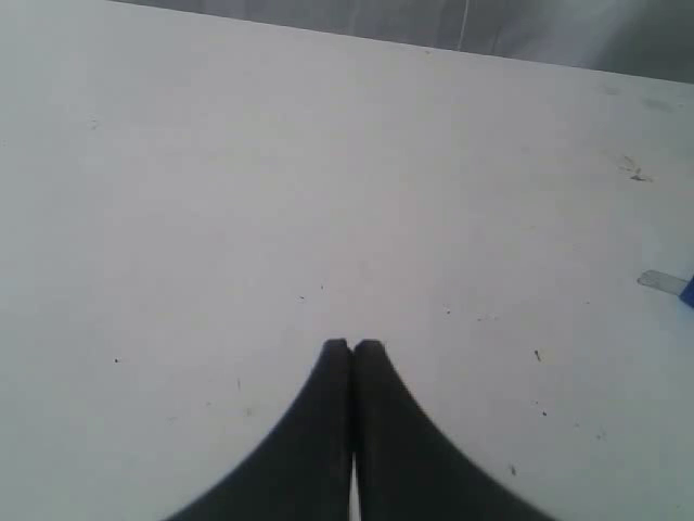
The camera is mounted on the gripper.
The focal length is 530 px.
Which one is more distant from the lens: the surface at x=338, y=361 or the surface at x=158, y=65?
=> the surface at x=158, y=65
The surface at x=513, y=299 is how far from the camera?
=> 34.2 centimeters
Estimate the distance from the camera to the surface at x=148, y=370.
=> 27.2 centimeters
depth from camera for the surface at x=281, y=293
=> 32.2 centimeters
